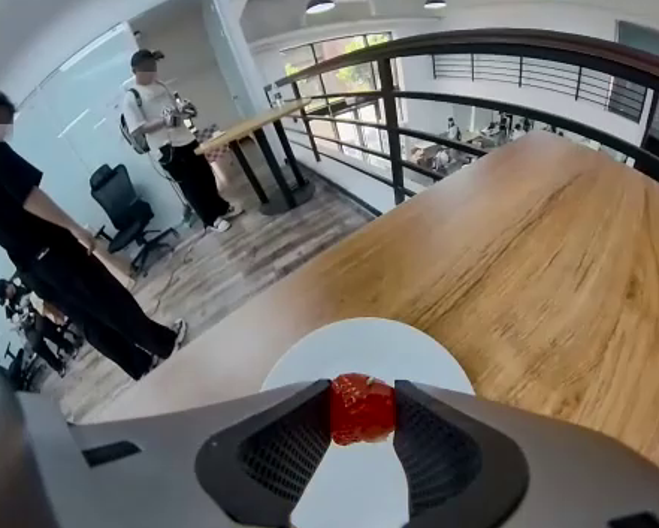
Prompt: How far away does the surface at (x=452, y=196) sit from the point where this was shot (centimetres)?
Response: 26

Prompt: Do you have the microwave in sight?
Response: no

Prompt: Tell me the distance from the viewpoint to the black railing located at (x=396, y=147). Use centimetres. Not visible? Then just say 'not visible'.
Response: 106

